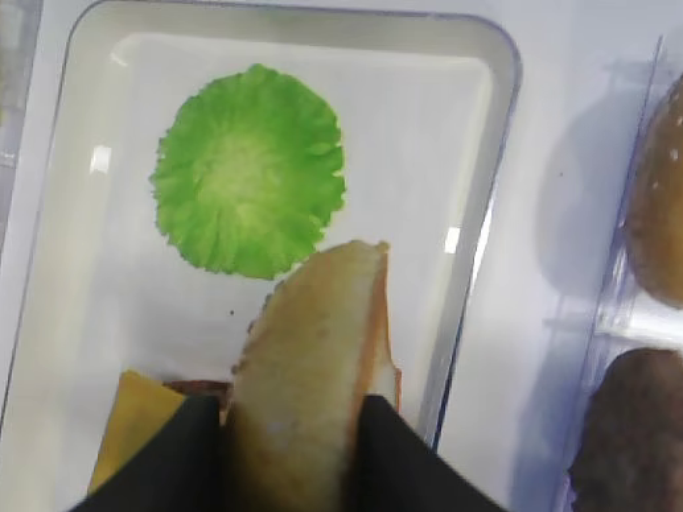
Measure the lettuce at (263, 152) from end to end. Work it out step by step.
Actual span ≈ 11.4 cm
Opposite edges: (194, 264), (305, 86)
Apparent span = √((305 − 194)² + (264 − 86)²) = 210 px
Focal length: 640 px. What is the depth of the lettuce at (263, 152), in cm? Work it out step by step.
Depth = focal length × actual span ÷ apparent span = 640 × 11.4 ÷ 210 = 34.7 cm
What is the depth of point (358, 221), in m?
0.330
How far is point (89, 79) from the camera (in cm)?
38.8
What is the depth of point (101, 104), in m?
0.392
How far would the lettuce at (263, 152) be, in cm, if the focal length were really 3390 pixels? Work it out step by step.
Depth = focal length × actual span ÷ apparent span = 3390 × 11.4 ÷ 210 = 184.0 cm
